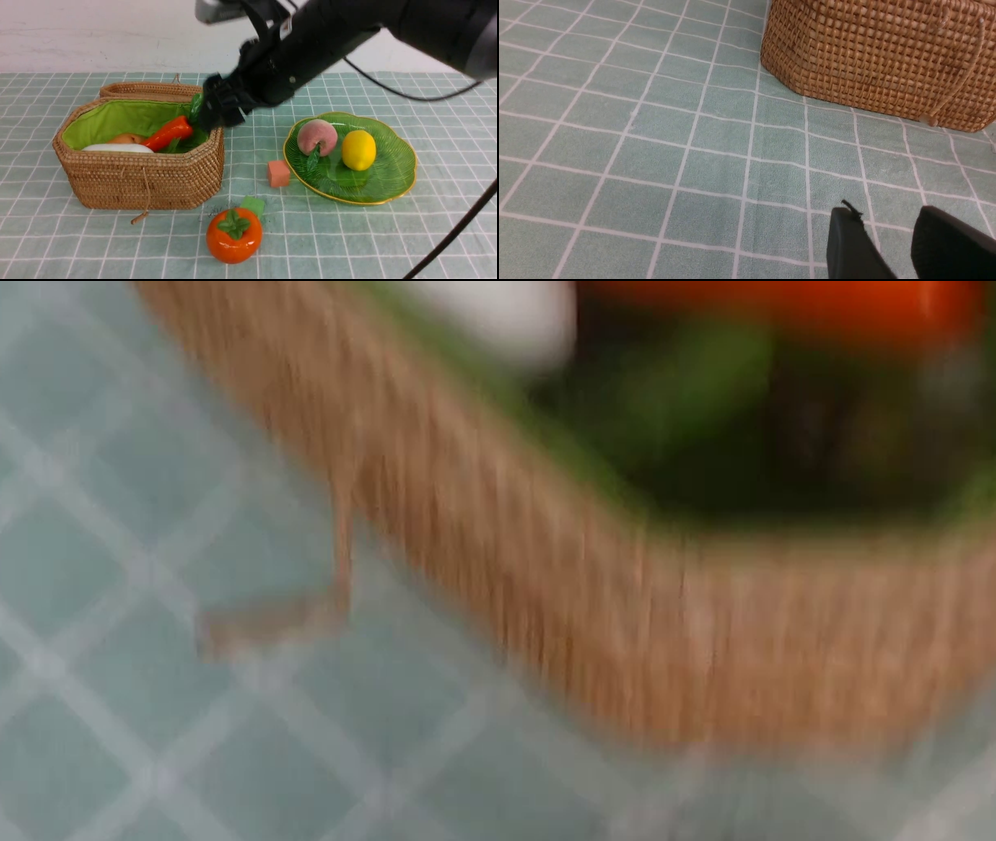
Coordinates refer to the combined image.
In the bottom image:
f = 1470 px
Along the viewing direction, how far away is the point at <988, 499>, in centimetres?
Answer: Approximately 27.9 cm.
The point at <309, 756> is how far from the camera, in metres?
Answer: Roughly 0.389 m from the viewpoint.
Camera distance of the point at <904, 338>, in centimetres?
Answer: It's 32.0 cm away.
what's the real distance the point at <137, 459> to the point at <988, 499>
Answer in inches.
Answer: The distance is about 9.8 in.
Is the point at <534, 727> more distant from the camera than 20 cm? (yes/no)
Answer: yes
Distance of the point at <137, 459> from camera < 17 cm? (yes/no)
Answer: no
